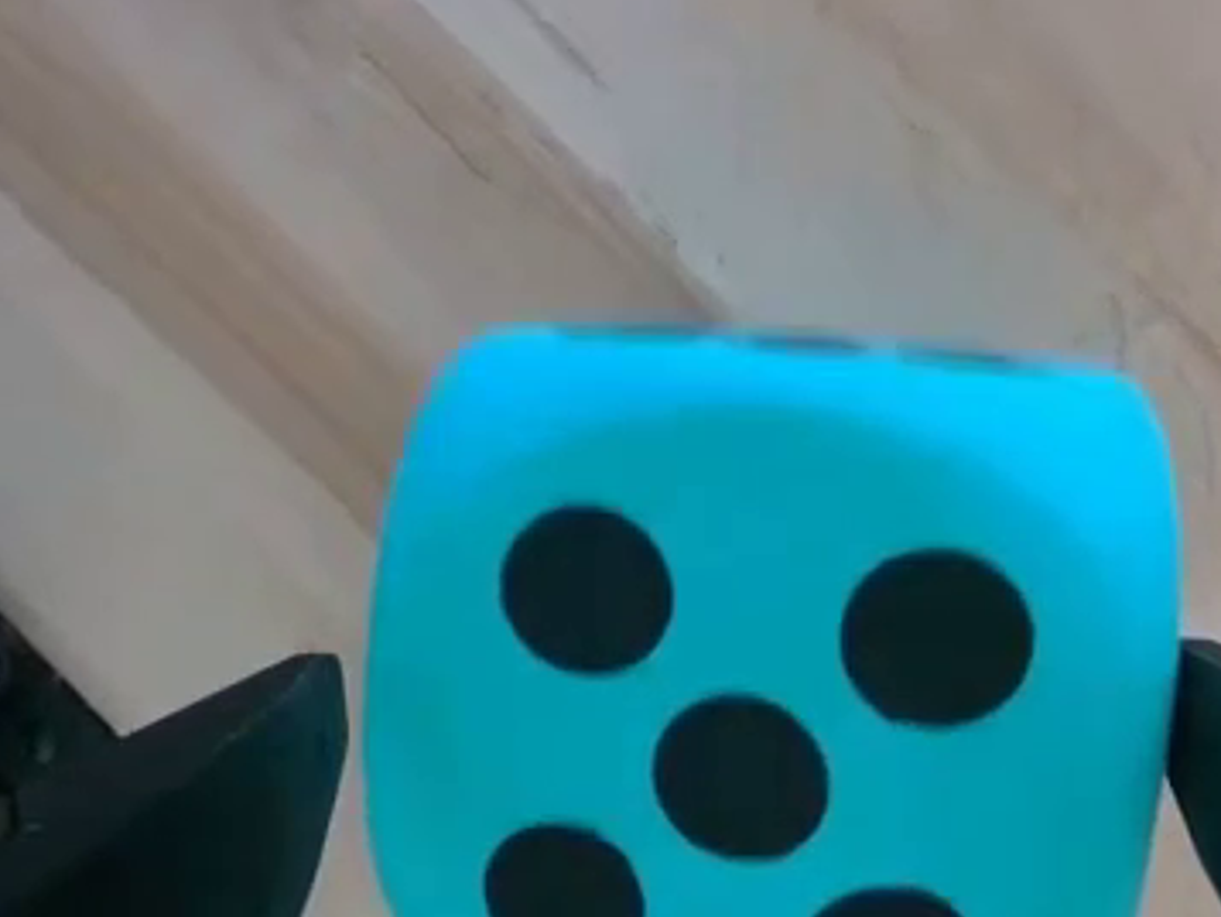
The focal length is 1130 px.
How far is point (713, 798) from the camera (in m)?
0.108
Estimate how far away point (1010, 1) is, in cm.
16.3
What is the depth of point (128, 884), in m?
0.072
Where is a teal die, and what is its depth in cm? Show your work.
Position in the image: (764, 716)
Edge pixels: (366, 698), (1164, 761)
Apparent span = sqrt((1164 - 366)^2 + (761 - 698)^2) = 800 px
Physical span: about 7.6 cm
Depth = focal length * physical span / apparent span = 1130 * 7.6 / 800 = 10.7 cm
